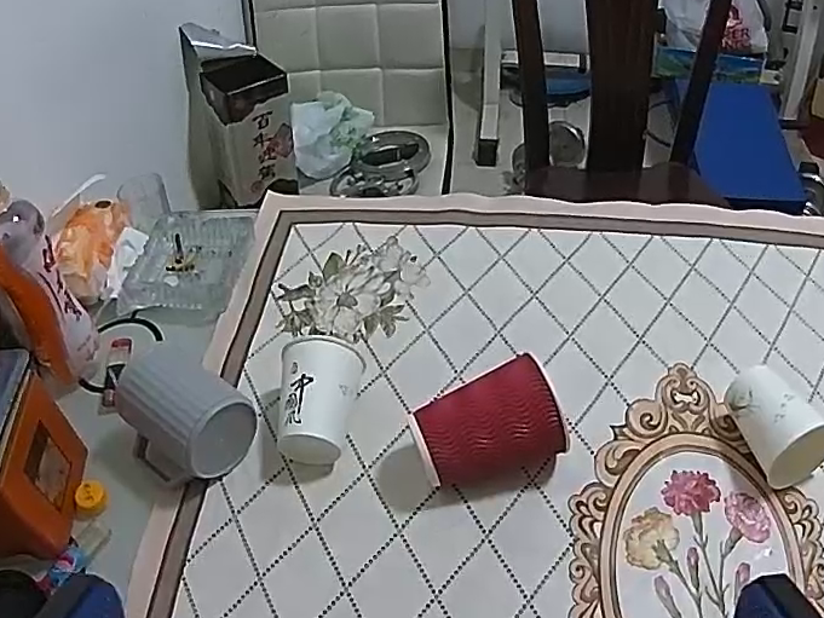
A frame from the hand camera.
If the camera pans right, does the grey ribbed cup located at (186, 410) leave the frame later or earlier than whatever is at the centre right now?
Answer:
earlier
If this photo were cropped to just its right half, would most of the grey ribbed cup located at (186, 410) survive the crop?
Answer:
no
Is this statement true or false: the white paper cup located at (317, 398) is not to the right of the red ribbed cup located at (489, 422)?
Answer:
true
